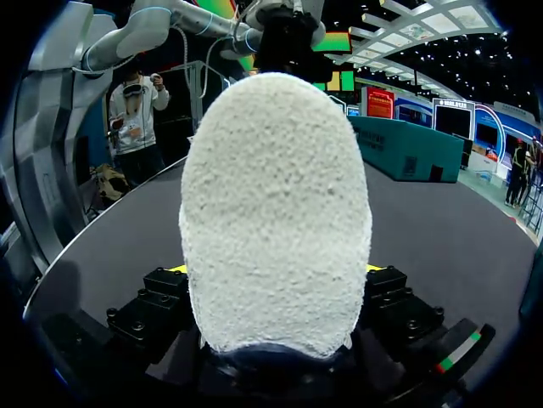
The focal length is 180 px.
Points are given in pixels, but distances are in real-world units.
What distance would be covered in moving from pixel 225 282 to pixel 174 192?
1.050 feet

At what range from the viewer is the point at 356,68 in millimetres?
5347

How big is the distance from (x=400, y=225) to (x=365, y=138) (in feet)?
1.26

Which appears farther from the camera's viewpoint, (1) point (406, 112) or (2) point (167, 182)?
(1) point (406, 112)

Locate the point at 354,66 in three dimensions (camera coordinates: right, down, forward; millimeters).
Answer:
(3149, -5168, 5344)

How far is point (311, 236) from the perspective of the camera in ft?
0.17

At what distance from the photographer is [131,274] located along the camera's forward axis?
12.4 cm

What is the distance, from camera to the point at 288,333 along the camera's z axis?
44 millimetres

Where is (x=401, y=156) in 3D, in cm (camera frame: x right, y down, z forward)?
(28.8, -8.9, 33.2)

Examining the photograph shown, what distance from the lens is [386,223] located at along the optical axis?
20.5 centimetres

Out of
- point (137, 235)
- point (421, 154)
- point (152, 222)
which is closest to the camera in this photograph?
point (137, 235)

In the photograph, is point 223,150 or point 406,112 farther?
point 406,112

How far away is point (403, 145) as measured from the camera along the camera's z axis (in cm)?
32.0

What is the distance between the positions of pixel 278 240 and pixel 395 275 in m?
0.06

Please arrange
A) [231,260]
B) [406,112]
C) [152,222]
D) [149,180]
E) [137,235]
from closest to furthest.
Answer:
[231,260], [137,235], [152,222], [149,180], [406,112]

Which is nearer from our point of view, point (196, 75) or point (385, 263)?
point (385, 263)

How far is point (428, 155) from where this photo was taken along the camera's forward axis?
320 mm

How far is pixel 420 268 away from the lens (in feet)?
0.41

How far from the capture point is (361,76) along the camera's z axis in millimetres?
5414

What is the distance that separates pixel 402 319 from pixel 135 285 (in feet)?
0.64

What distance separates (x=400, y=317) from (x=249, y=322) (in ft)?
0.18

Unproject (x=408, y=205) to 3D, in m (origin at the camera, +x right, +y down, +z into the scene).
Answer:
(0.225, 0.016, 0.244)

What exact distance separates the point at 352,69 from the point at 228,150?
25.937ft
